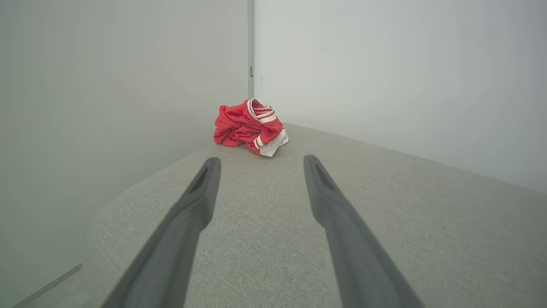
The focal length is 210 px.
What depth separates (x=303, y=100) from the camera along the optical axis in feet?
2.54

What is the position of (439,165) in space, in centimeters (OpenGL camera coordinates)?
(35.4, -4.0, -43.3)

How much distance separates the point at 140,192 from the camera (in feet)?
1.08

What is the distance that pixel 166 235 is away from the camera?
6.4cm

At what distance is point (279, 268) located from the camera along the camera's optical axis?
8.98 inches

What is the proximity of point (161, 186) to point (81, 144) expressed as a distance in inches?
9.66

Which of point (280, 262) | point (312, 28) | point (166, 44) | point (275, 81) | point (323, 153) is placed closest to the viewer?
point (280, 262)

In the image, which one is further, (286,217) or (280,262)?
(286,217)

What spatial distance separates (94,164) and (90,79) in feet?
0.61

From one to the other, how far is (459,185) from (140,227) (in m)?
0.52

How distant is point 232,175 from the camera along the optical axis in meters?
0.37

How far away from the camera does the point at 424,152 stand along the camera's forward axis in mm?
614

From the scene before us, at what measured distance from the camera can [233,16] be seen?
26.38 inches

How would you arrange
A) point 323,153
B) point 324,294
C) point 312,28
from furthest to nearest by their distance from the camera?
point 312,28, point 323,153, point 324,294

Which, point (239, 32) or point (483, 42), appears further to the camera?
point (239, 32)

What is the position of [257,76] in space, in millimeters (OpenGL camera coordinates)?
(-66, 286, -851)

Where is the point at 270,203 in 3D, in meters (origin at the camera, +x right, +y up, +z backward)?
(-0.004, -0.084, -0.306)

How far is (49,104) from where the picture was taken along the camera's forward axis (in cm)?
36.5

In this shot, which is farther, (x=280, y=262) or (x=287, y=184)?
(x=287, y=184)

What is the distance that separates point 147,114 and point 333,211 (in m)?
0.58

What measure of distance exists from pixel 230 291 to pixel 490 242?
326 millimetres

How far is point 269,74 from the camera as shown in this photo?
81.2 cm

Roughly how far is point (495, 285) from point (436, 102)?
0.49 metres
